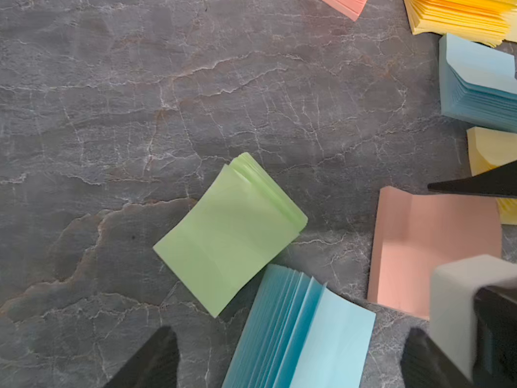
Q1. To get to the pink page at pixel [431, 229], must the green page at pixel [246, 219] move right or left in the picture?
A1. right

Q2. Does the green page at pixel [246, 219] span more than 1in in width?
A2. Yep

